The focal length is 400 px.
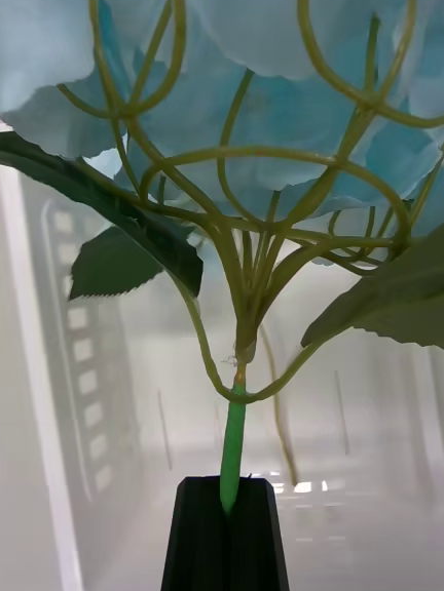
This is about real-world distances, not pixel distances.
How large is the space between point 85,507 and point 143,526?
0.08 meters

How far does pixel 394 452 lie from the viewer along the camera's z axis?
0.34m

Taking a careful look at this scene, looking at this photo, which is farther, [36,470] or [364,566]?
[36,470]

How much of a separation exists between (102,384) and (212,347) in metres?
0.10

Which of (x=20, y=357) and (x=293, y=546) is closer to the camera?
(x=293, y=546)

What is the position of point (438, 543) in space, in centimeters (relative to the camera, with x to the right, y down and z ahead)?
(18.2, 20.9, 33.6)

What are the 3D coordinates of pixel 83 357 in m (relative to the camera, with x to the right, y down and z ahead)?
(-0.112, 0.050, 0.328)

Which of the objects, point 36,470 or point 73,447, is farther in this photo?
point 36,470

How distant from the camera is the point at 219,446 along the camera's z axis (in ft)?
1.19

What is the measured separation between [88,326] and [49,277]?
2.22 inches

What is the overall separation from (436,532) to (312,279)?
23.7cm

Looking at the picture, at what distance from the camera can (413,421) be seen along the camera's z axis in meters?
0.34

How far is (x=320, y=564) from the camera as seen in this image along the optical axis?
0.940 feet

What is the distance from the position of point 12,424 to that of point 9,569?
0.486 ft

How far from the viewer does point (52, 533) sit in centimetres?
40.0

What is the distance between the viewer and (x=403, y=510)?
34.0 cm

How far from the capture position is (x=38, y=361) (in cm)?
28.9

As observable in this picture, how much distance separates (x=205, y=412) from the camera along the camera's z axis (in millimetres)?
366

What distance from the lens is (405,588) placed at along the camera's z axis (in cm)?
29.2

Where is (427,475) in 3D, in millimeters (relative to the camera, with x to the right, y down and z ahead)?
(173, 152, 337)

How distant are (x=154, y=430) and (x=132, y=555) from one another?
0.10 meters

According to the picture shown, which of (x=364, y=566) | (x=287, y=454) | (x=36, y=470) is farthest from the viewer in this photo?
(x=36, y=470)

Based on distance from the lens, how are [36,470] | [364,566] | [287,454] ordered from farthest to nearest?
[36,470] → [287,454] → [364,566]
